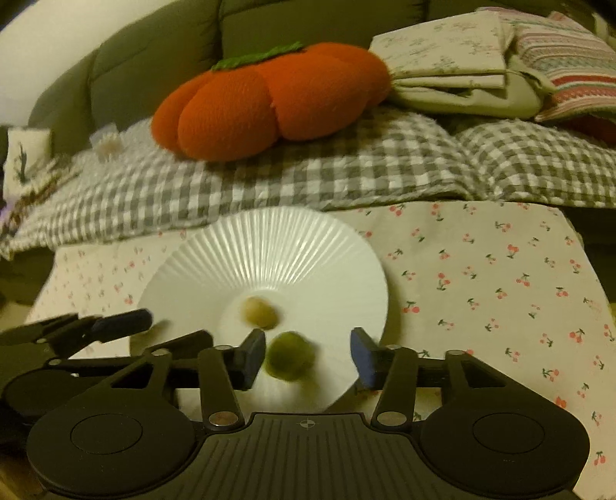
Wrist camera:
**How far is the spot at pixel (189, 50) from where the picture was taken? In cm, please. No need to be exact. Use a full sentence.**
The distance between the lens and the spot at pixel (189, 50) is 63 cm.

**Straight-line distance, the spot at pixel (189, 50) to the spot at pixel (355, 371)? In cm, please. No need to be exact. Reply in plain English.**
Straight-line distance, the spot at pixel (189, 50) to the spot at pixel (355, 371): 95 cm.

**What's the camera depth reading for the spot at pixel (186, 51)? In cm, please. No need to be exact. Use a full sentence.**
The distance from the camera to the spot at pixel (186, 51) is 64 cm.

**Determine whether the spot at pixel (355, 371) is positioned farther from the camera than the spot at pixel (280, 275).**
Nope.

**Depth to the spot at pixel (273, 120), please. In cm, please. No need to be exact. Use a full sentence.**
The image puts the spot at pixel (273, 120) at a depth of 29 cm.

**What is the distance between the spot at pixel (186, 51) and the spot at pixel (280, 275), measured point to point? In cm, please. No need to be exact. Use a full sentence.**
The straight-line distance between the spot at pixel (186, 51) and the spot at pixel (280, 275) is 84 cm.

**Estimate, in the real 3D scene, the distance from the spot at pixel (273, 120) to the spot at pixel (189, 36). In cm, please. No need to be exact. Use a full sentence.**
A string stretched from the spot at pixel (273, 120) to the spot at pixel (189, 36) would measure 71 cm.

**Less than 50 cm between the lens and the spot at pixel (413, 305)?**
Yep.

